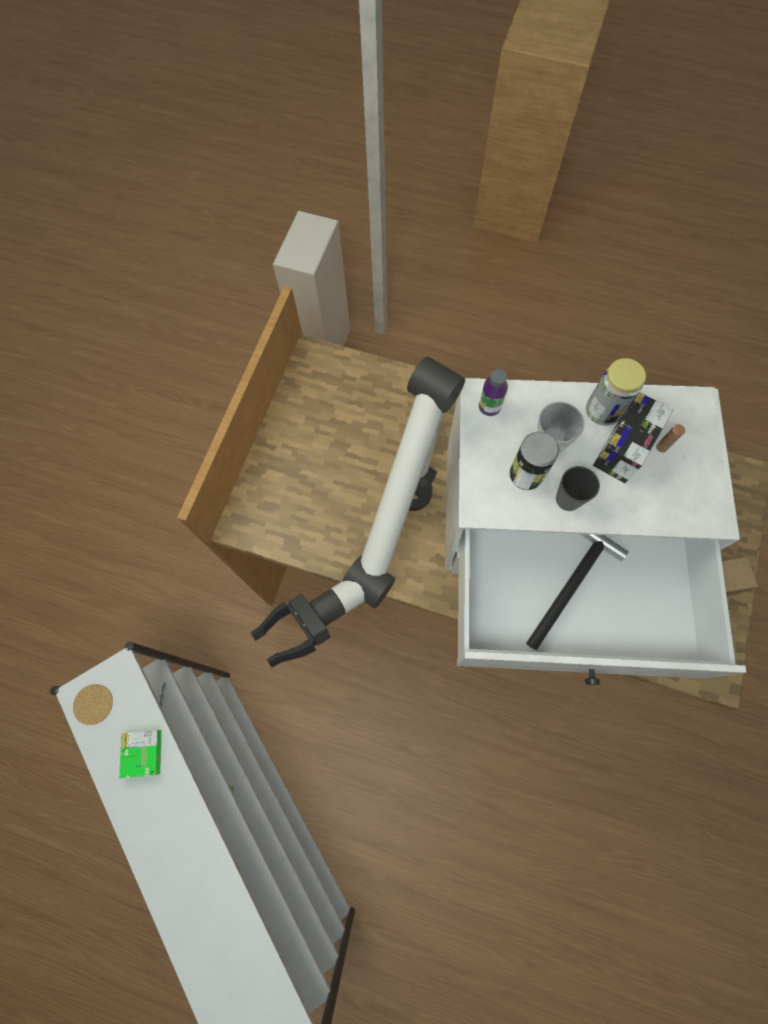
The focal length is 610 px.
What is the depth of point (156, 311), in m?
2.683
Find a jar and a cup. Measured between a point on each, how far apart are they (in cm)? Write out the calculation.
Jar: at (615, 391), depth ~ 108.8 cm
Cup: at (577, 488), depth ~ 114.2 cm
Difference across the image ~ 17.8 cm
Depth difference = 114.2 - 108.8 = 5.4 cm
Distance = sqrt(difference across the image**2 + depth difference**2) = sqrt(17.8**2 + 5.4**2) = 18.6 cm
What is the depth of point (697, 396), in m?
1.218
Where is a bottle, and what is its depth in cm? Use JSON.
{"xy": [493, 393], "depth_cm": 113.5}
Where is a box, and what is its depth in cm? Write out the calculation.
Location: (633, 438)
Edge pixels: (611, 475), (655, 400)
Apparent span = sqrt((655 - 611)**2 + (475 - 400)**2) = 87 px
Real span ~ 15.6 cm
Distance = focal length * real span / apparent span = 610 * 15.6 / 87 = 109.4 cm
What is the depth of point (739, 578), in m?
1.347
